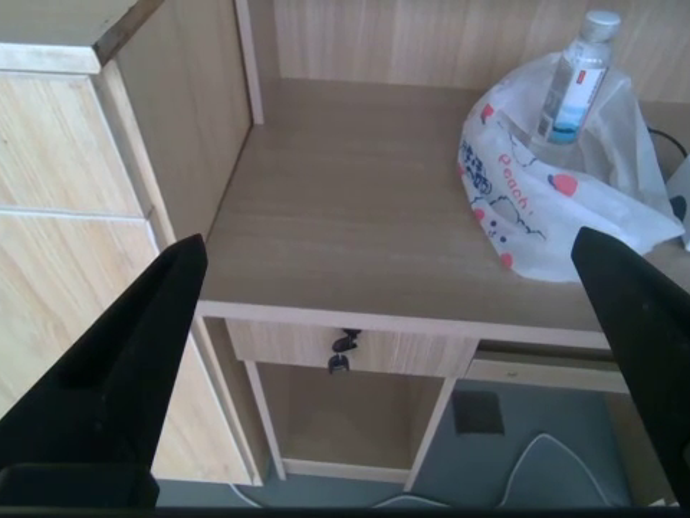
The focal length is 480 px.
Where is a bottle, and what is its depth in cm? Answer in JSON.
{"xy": [584, 62], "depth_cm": 52.2}
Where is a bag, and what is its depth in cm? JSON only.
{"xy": [536, 200], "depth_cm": 47.8}
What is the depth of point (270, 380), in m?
0.742
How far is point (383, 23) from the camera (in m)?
0.666
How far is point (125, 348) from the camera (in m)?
0.087
